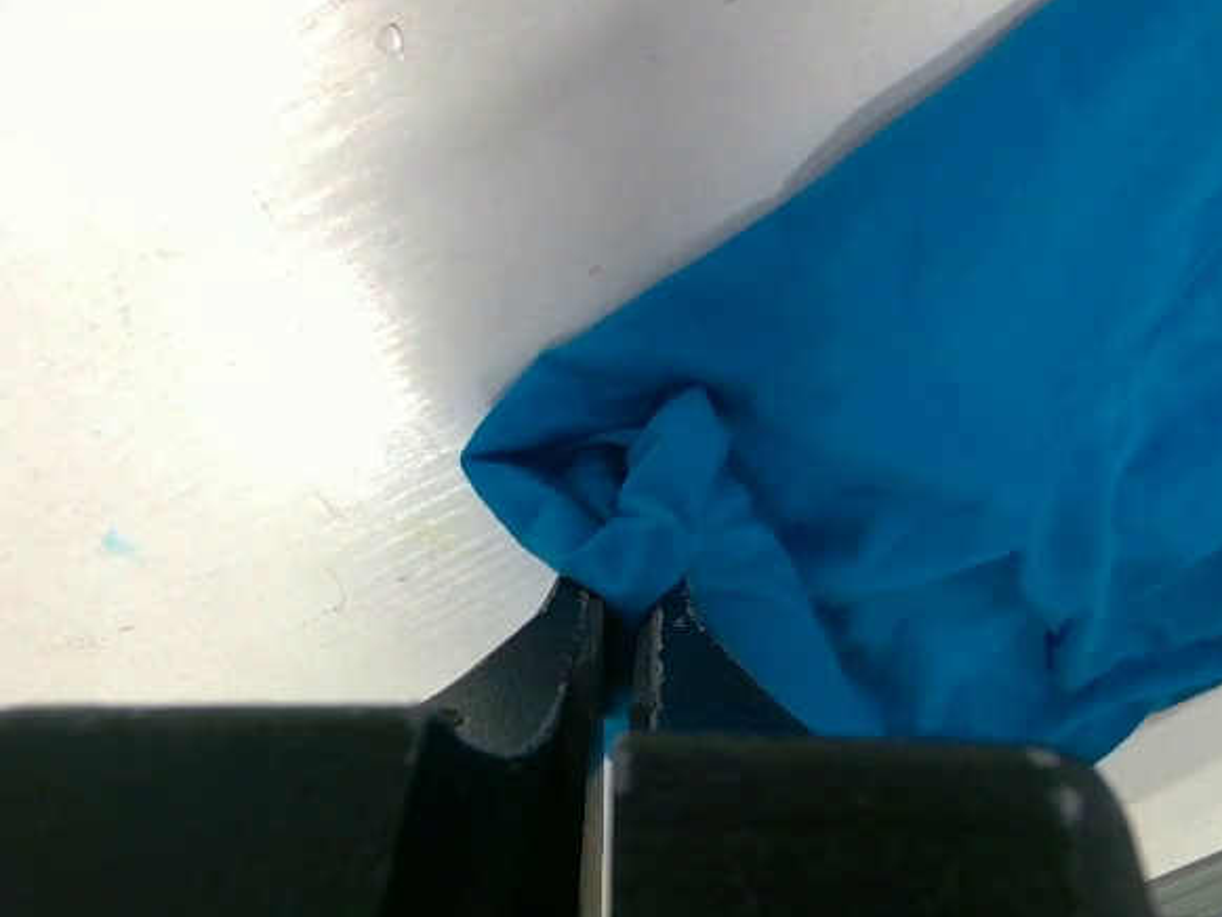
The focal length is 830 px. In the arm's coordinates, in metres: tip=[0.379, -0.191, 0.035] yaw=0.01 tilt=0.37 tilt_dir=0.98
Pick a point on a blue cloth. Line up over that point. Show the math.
Blue cloth: pixel (979, 440)
Where the gripper would land: (619, 504)
Error right in the image ≈ 0.073 m
Error up in the image ≈ 0.011 m
Image right, in the arm's axes = (cos(yaw), sin(yaw)) = (cos(0.01), sin(0.01)) = (1.000, 0.010)
Image up, in the arm's axes = (-sin(yaw), cos(yaw)) = (-0.010, 1.000)
Move = error right × image right + error up × image up = 0.073 × (1.000, 0.010) + 0.011 × (-0.010, 1.000) = (0.073, 0.012) m
Goal = tip + move = (0.379, -0.191) + (0.073, 0.012) = (0.452, -0.179) m
Distance to move = √(0.073² + 0.012²) = 0.074 m
Lined up to begin with (within 0.02 m)? 0.074 ≥ 0.02, so no
